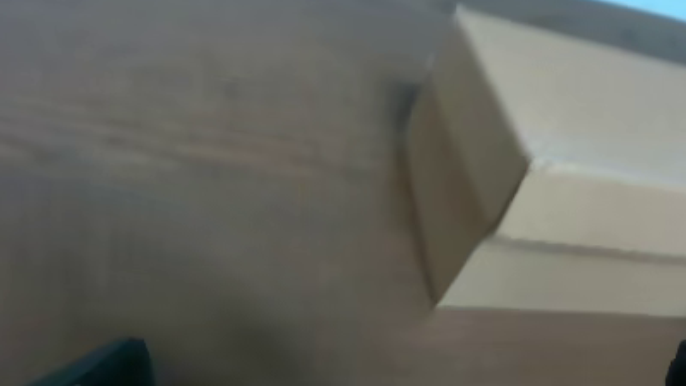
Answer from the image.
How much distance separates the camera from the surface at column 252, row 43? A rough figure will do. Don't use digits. Four hundred seven millimetres.
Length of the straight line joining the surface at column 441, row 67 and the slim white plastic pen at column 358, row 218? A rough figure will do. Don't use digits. Can't see any slim white plastic pen.
